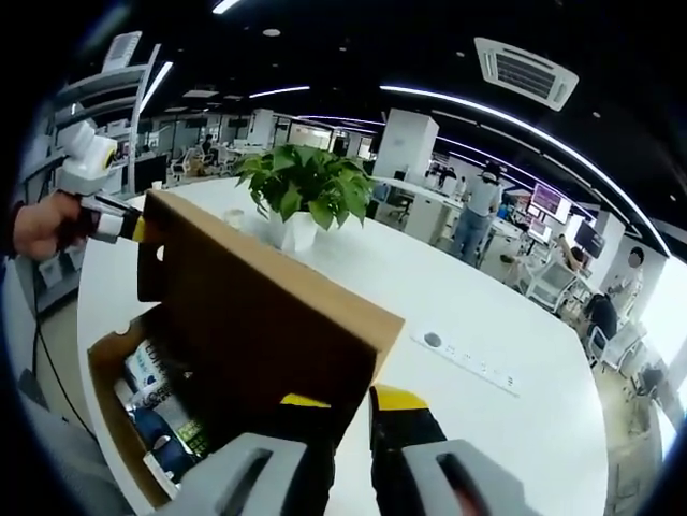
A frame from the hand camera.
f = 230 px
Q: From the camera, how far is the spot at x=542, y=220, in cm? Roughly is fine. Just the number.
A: 233
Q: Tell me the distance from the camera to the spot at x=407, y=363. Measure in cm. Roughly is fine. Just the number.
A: 38
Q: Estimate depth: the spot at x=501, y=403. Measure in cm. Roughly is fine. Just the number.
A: 32
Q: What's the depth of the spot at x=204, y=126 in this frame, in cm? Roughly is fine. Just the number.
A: 403
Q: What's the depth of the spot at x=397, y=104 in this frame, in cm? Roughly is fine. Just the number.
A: 421
